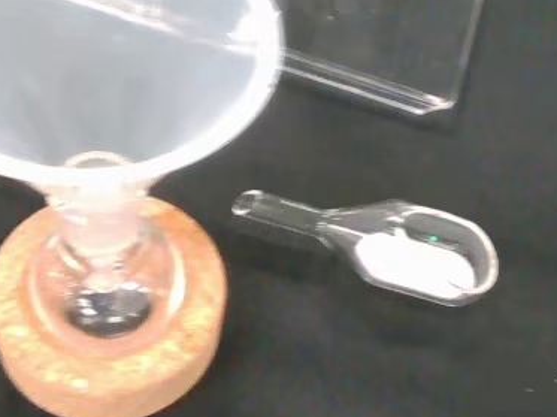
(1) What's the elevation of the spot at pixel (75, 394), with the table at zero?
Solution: Its height is 1.0 inches.
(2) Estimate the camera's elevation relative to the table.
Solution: It's 12.4 inches up.
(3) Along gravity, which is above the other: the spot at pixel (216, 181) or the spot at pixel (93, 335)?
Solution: The spot at pixel (93, 335) is higher.
